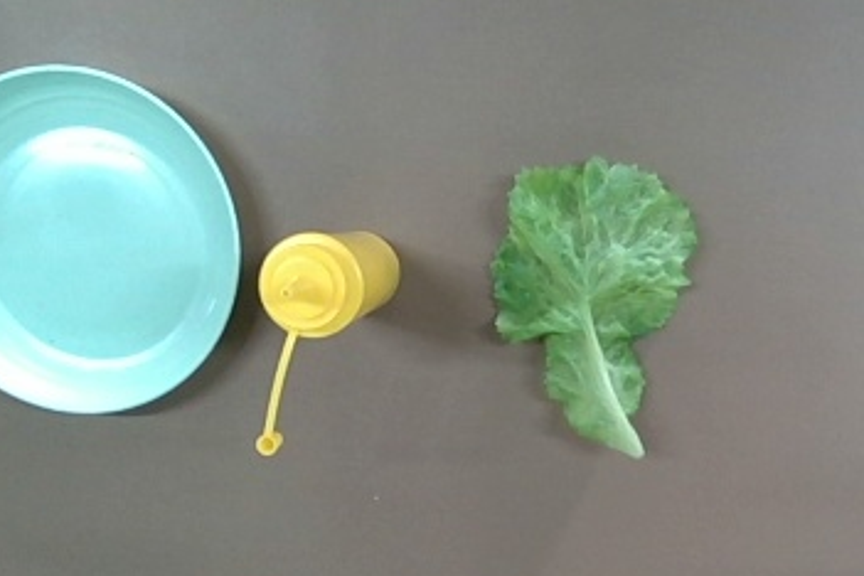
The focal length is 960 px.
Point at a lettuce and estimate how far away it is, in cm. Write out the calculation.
Pixel: (589, 274)
Edge pixels: (555, 402), (617, 164)
Apparent size = sqrt((617 - 555)^2 + (402 - 164)^2) = 246 px
Physical size ≈ 14.2 cm
Distance = focal length * physical size / apparent size = 960 * 14.2 / 246 = 55.4 cm
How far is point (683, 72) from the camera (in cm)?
54.2
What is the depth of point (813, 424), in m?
0.581
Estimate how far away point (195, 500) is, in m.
0.606
